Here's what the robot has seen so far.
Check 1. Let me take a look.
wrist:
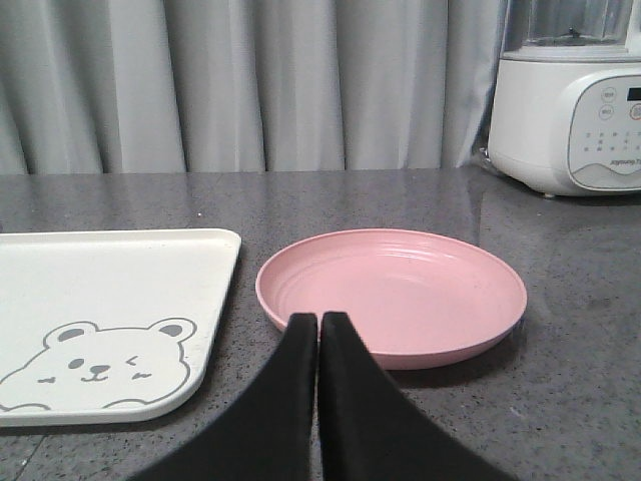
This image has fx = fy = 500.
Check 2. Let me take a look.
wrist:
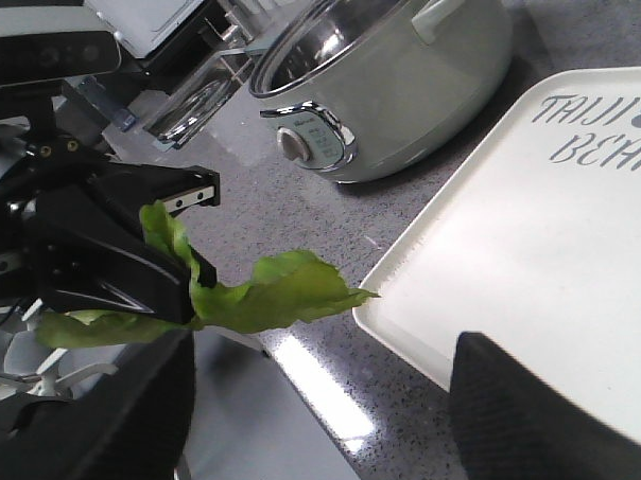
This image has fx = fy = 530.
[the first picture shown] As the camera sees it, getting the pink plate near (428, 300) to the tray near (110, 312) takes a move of 24 cm left, 1 cm down and 1 cm back.
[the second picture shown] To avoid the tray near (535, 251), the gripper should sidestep left.
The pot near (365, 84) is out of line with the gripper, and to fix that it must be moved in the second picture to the left.
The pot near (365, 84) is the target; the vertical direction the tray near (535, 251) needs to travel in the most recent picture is up.
